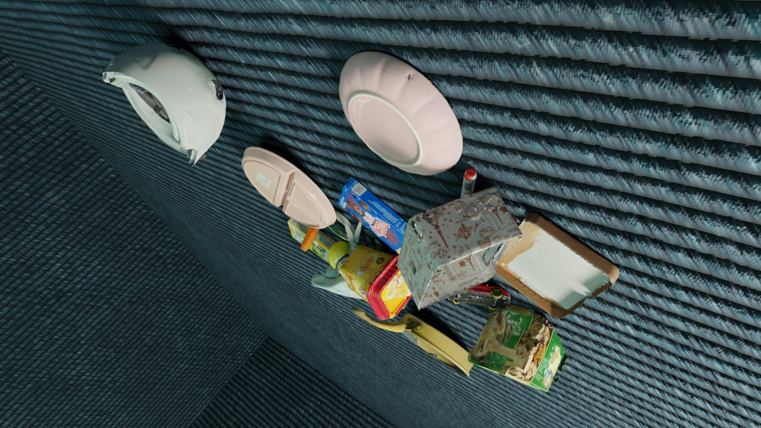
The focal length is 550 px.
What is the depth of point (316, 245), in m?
1.304
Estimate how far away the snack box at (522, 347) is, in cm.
90.9
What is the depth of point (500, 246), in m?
0.672
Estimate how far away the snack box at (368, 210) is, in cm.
97.8
